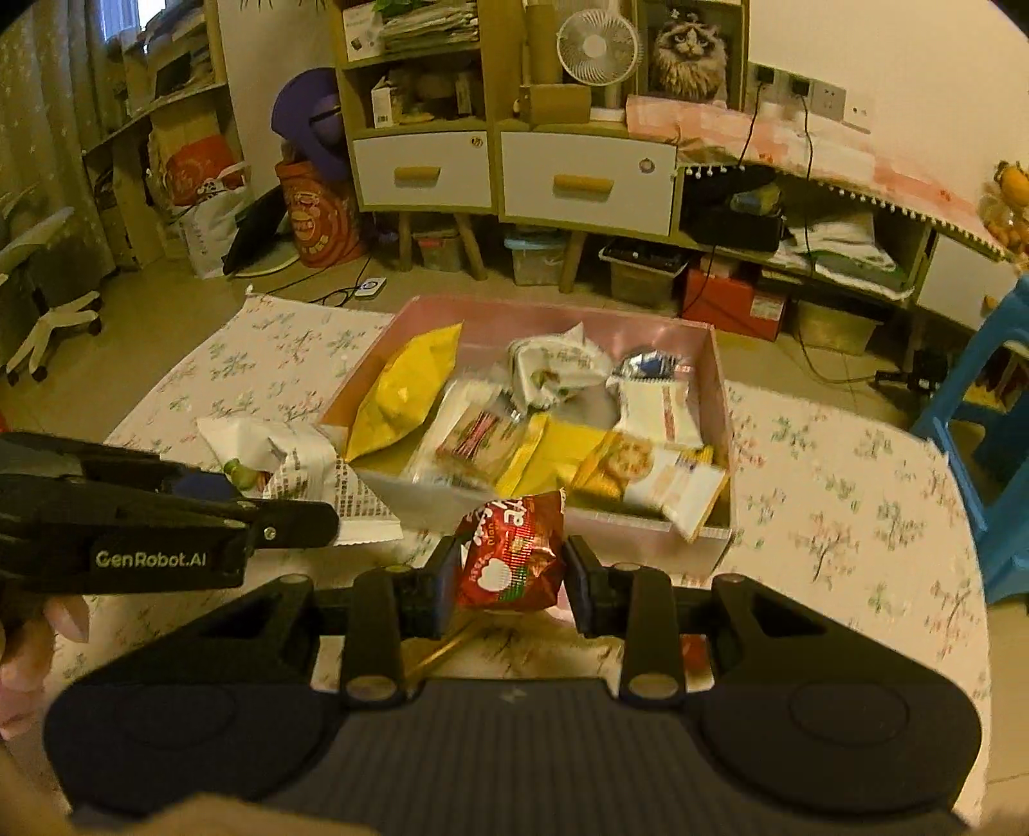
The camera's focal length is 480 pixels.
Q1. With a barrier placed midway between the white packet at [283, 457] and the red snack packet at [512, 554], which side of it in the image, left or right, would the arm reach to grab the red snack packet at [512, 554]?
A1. Right

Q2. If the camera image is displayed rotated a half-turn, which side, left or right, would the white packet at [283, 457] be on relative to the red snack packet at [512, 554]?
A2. Right

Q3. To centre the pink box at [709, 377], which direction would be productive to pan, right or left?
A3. Right

